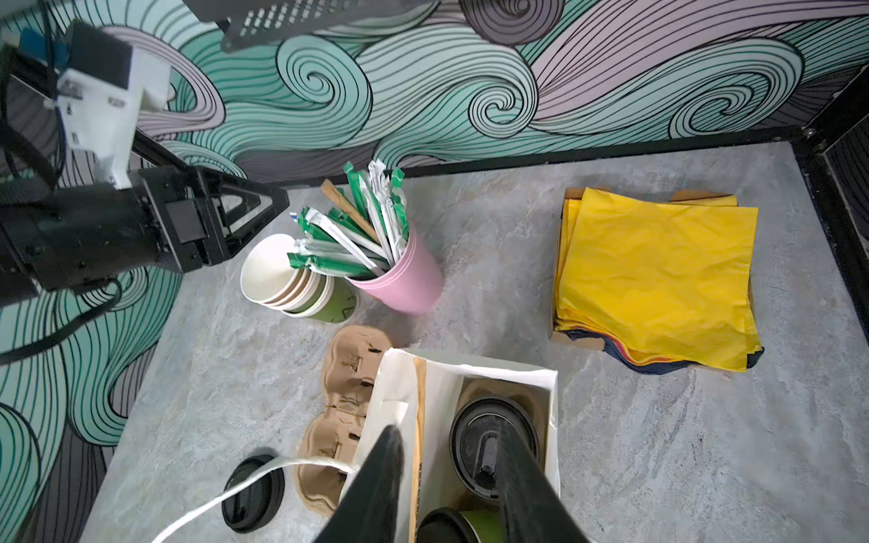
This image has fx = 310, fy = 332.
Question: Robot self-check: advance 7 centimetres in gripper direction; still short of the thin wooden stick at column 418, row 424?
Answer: Yes

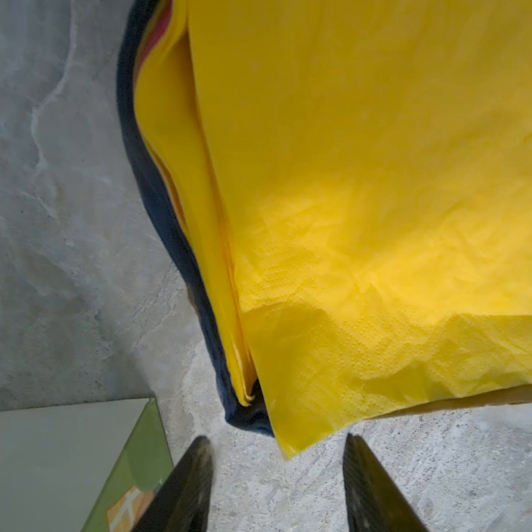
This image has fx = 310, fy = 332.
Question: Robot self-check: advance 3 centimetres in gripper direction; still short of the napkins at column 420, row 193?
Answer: Yes

